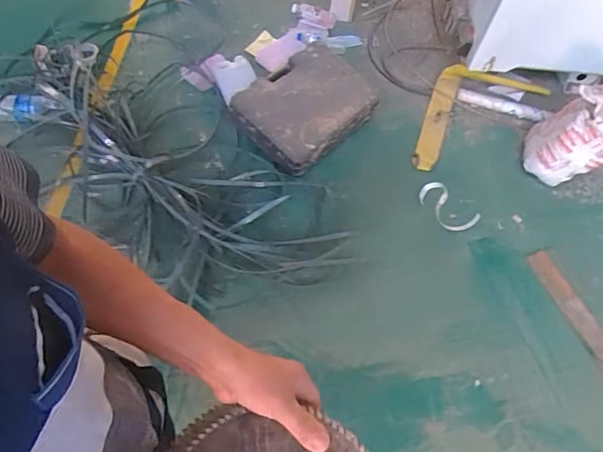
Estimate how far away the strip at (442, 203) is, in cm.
162.1
